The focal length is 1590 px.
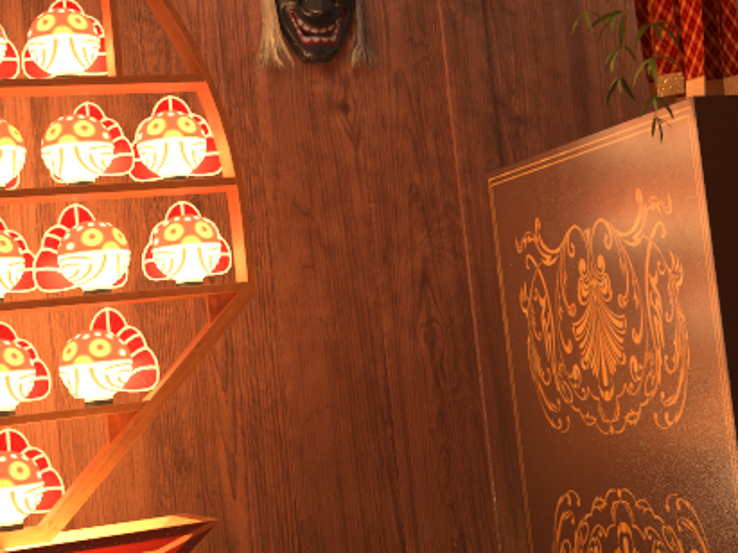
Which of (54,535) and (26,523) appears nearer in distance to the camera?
(54,535)

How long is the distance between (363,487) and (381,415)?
0.18 metres

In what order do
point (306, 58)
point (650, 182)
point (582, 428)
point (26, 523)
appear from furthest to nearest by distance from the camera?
point (306, 58) → point (26, 523) → point (582, 428) → point (650, 182)

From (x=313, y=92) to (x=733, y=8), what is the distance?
5.18ft

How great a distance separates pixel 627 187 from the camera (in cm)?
278

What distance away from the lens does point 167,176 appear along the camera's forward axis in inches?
133

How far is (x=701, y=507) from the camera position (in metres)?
2.64

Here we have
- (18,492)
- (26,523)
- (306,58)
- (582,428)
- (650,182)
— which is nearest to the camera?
(650,182)

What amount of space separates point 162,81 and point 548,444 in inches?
42.9

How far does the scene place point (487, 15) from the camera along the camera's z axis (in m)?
4.28

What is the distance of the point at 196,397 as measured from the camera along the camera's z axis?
3953 mm

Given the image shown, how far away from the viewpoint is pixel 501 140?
4255mm

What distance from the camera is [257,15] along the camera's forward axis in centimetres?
409

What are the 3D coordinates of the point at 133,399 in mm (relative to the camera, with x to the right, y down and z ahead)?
(-547, 288, 3910)

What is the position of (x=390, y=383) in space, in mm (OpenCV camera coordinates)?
(58, 271, 4096)

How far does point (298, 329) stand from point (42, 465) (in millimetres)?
889

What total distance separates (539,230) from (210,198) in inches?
45.7

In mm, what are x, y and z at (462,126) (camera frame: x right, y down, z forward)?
(246, -398, 4212)

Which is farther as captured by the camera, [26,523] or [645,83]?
[645,83]

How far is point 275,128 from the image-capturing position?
160 inches

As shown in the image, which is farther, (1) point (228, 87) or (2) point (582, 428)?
(1) point (228, 87)

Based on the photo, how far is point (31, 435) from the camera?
384cm

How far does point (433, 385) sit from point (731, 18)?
1.64m
